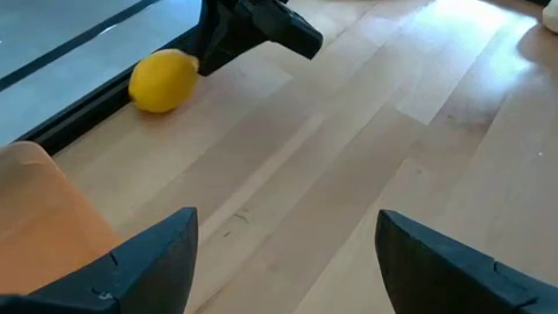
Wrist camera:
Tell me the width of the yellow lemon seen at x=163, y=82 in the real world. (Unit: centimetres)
6.2
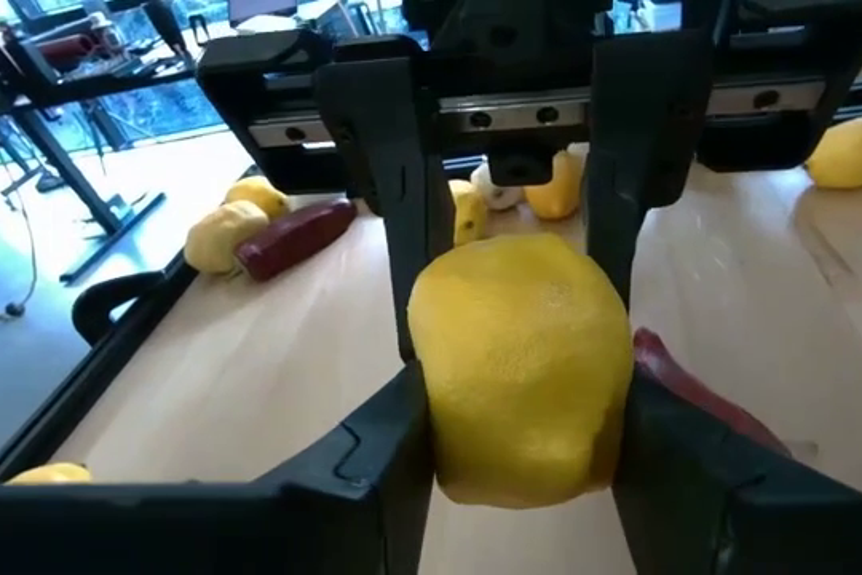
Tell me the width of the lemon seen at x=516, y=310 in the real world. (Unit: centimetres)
3.6
